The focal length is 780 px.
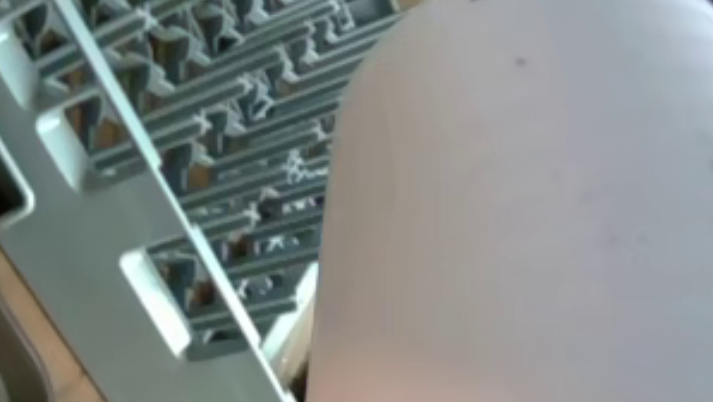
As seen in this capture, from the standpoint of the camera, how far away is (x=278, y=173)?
458 millimetres

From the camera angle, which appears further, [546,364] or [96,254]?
[96,254]

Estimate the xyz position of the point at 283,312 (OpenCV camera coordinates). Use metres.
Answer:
(-0.044, 0.066, 0.456)

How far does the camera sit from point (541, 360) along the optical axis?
0.07m

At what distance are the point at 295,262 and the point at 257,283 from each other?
2.9 cm

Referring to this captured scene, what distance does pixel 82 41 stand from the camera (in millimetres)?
305

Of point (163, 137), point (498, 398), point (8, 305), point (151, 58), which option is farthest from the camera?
point (151, 58)

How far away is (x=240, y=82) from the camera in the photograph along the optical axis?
1.380 feet

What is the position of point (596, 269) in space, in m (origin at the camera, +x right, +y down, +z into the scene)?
(0.022, 0.006, 0.073)

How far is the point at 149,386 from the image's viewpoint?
1.256 ft

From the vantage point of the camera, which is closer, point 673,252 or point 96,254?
point 673,252

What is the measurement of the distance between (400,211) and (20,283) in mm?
326

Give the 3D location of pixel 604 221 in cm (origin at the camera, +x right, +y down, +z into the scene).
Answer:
(2.4, 0.2, 7.6)

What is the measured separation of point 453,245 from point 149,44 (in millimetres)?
420

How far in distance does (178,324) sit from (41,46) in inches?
5.52

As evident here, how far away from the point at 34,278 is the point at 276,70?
0.29 meters

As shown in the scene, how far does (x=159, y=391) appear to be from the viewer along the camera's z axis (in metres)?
0.38

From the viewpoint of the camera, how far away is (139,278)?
1.170ft

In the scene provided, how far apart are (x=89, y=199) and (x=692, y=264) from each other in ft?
1.00

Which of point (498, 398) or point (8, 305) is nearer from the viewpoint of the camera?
point (498, 398)

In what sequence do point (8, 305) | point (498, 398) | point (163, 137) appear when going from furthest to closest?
point (163, 137)
point (8, 305)
point (498, 398)

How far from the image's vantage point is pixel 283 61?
0.61 metres

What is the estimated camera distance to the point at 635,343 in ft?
0.22
